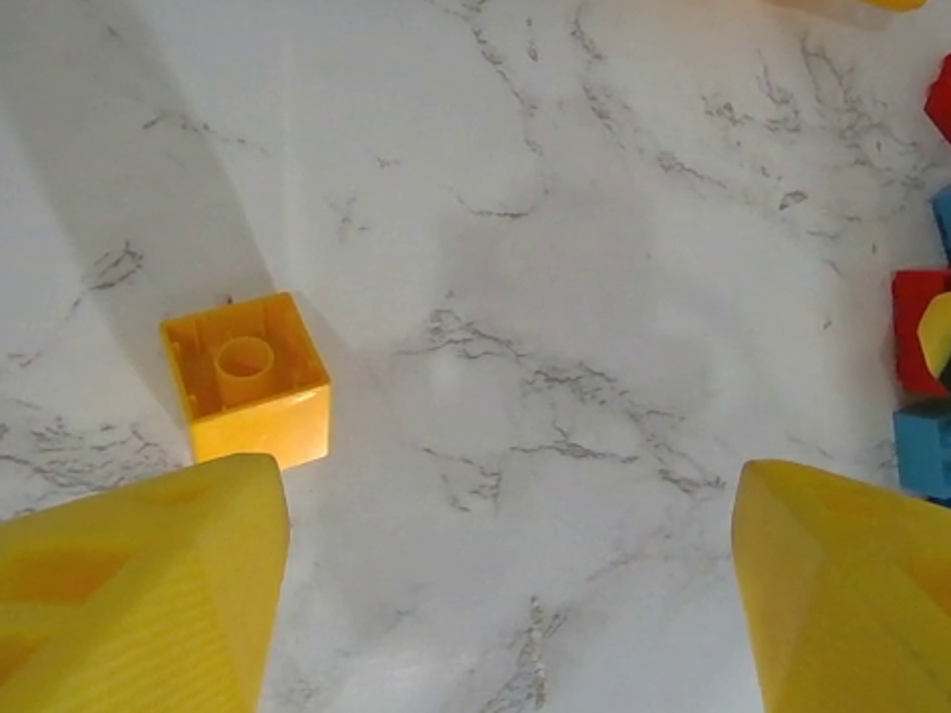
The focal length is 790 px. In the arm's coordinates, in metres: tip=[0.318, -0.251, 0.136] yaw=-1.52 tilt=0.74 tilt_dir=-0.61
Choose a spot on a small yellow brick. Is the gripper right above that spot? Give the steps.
Small yellow brick: at (246, 377)
Going straight down, the gripper lands at: (306, 399)
Gap right in the picture ~ -0.012 m
Gap up in the picture ~ 0.005 m
Picture right, in the arm's axes = (cos(yaw), sin(yaw)) = (cos(-1.52), sin(-1.52)) = (0.051, -0.999)
Picture up, in the arm's axes = (-sin(yaw), cos(yaw)) = (0.999, 0.051)
Move = gap right * picture right + gap up * picture up = -0.012 * (0.051, -0.999) + 0.005 * (0.999, 0.051) = (0.004, 0.012) m
Goal = tip + move = (0.318, -0.251) + (0.004, 0.012) = (0.322, -0.239) m
Distance to move = sqrt(0.004**2 + 0.012**2) = 0.013 m
Lined up (within 0.02 m)? 0.013 < 0.02, so yes
